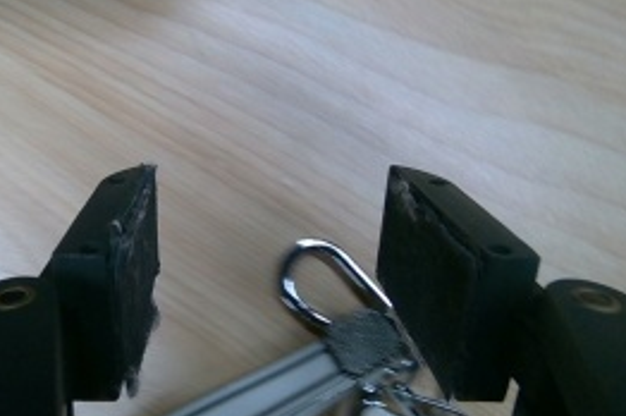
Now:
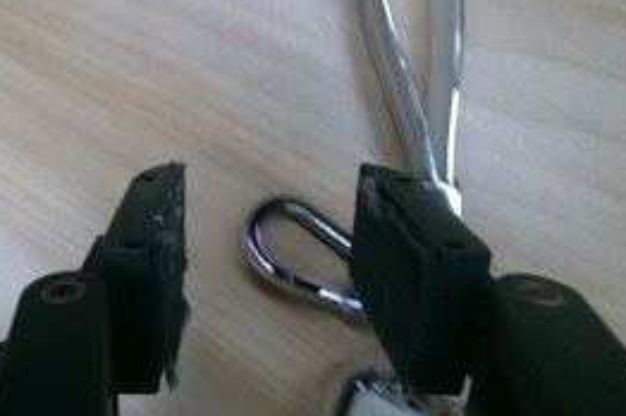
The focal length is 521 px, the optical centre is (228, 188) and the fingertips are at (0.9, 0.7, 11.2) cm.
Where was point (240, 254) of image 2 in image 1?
[278, 289]
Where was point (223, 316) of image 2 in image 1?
[267, 345]
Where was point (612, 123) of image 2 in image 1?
[609, 188]
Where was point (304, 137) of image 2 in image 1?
[343, 187]
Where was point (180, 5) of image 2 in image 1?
[238, 65]
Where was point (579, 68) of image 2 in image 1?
[581, 138]
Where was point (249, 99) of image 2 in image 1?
[296, 151]
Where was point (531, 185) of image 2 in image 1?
[538, 239]
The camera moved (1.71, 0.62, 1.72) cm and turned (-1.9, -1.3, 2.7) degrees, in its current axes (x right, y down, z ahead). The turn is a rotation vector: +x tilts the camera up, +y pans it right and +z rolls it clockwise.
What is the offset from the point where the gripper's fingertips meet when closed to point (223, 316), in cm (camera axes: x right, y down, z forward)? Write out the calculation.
In image 1: (267, 345)
Lens distortion: small
Corrected for the turn = (267, 345) rotated by (1.9, 1.3, -2.7) degrees = (285, 324)
Disparity in x = 285 − 223 = 62 px
Pixels from centre = 285 − 228 = 57 px
Depth = (focal length × move right − pixels from centre × move ahead) / disparity = (521 × 1.71 − 57 × 1.72) / 62 = (890.91 − 98.04) / 62 = 792.87 / 62 = 12.8 cm
Right of the camera = (x − centre x) × depth / focal length = (223 − 228) × 12.8 / 521 = -0.1 cm
Down from the camera = (y − centre y) × depth / focal length = (316 − 188) × 12.8 / 521 = 3.1 cm
Offset = (right, down, depth) − fingertips = (-0.1, 3.1, 12.8) − (0.9, 0.7, 11.2) = (-1.0, 2.4, 1.6) cm
Would the fingertips close on that exact spot? no
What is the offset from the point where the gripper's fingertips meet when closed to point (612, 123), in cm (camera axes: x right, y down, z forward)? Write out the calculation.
In image 1: (609, 188)
Lens distortion: small
Corrected for the turn = (609, 188) rotated by (1.9, 1.3, -2.7) degrees = (627, 152)
Disparity in y = 152 − 123 = 29 px
Pixels from centre = 152 − 188 = -36 px
Depth = (focal length × move down − pixels from centre × move ahead) / disparity = (521 × 0.62 − (-36) × 1.72) / 29 = (323.02 − (-61.92)) / 29 = 384.94 / 29 = 13.3 cm
Right of the camera = (x − centre x) × depth / focal length = (612 − 228) × 13.3 / 521 = 9.8 cm
Down from the camera = (y − centre y) × depth / focal length = (123 − 188) × 13.3 / 521 = -1.7 cm
Offset = (right, down, depth) − fingertips = (9.8, -1.7, 13.3) − (0.9, 0.7, 11.2) = (8.9, -2.4, 2.1) cm
Would the fingertips close on that exact spot? no
